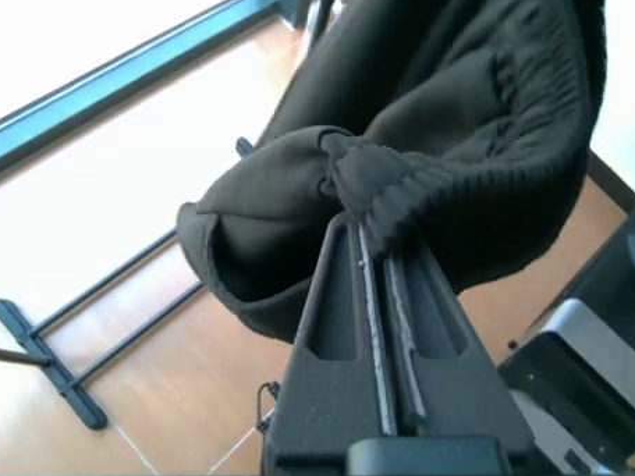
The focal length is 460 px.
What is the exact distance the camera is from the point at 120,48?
143.3 centimetres

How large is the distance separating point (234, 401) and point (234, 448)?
11.3cm

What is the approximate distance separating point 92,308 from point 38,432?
0.310 m

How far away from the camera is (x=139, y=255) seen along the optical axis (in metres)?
1.260

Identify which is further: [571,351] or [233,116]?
[233,116]

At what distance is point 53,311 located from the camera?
118.8cm

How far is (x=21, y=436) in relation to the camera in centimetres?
109.2

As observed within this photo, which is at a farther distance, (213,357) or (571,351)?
(213,357)

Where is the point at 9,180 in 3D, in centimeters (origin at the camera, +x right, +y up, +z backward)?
(-84.9, 16.0, -128.7)

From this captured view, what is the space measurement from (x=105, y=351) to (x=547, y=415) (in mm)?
1067

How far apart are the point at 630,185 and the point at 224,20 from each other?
1478mm

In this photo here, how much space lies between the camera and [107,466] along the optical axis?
42.76 inches

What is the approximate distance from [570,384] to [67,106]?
142.8cm

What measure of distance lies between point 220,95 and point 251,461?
1.090 metres

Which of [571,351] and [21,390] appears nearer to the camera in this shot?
[571,351]

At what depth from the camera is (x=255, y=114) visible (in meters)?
1.481

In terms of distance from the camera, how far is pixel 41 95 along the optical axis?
134.8 cm

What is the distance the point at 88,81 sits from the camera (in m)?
1.387

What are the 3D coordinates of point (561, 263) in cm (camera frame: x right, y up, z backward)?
(80.6, -8.4, -145.8)

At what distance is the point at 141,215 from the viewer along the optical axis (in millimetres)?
1307

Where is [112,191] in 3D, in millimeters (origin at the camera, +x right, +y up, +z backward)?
(-582, 133, -1319)
